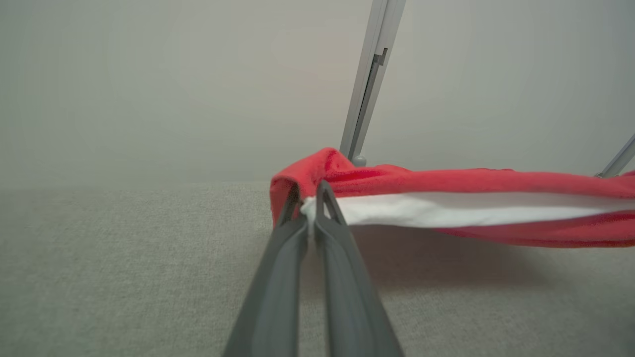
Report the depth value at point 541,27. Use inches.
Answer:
Close to 19.5 inches.
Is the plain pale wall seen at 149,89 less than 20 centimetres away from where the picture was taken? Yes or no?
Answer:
no
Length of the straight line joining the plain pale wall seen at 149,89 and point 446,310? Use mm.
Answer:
About 533 millimetres apart.
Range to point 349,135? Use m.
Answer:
That's 0.556 metres.
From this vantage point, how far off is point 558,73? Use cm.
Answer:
56.4 centimetres from the camera.
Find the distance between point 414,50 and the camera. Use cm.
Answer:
Approximately 48.1 centimetres.
